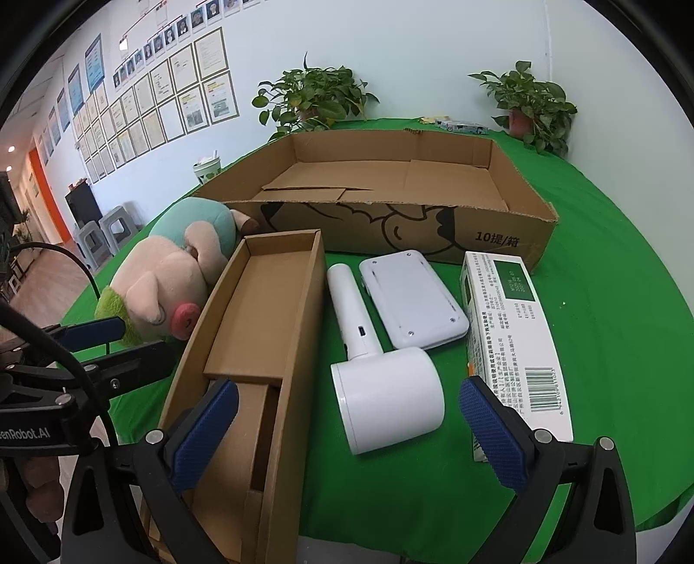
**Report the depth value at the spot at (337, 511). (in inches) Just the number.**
5.3

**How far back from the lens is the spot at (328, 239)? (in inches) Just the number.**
11.4

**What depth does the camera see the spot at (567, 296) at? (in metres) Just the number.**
0.238

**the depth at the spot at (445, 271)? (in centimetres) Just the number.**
27.1

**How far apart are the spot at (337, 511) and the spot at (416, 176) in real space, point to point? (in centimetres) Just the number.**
52.2

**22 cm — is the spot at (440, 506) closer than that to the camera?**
yes

